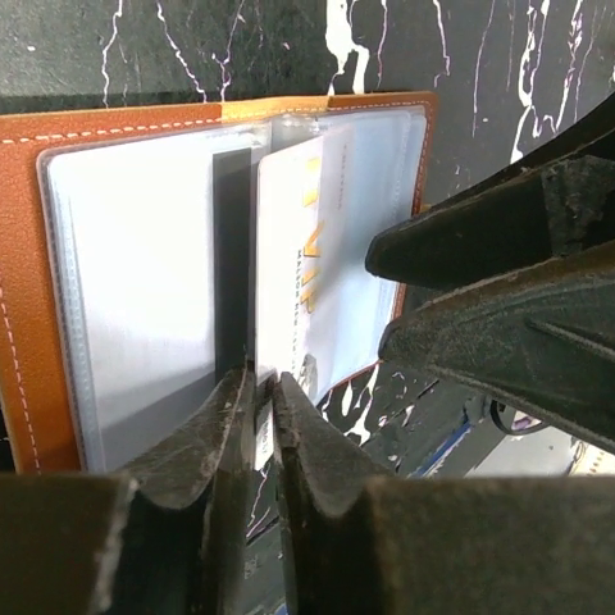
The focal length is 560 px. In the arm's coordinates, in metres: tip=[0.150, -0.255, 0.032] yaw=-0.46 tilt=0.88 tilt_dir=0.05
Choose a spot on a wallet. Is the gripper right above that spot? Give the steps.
Wallet: at (172, 224)
Where the gripper would land: (260, 378)
Offset right in the image ≈ -0.020 m
Offset up in the image ≈ 0.046 m
Image right, in the arm's axes = (cos(yaw), sin(yaw)) = (cos(-0.46), sin(-0.46)) = (0.896, -0.444)
Image up, in the arm's axes = (-sin(yaw), cos(yaw)) = (0.444, 0.896)
Move = offset right × image right + offset up × image up = -0.020 × (0.896, -0.444) + 0.046 × (0.444, 0.896) = (0.003, 0.050) m
Target = tip + move = (0.150, -0.255) + (0.003, 0.050) = (0.153, -0.205) m
Distance to move = √(0.003² + 0.050²) = 0.050 m
Lined up (within 0.02 m)? 0.050 ≥ 0.02, so no
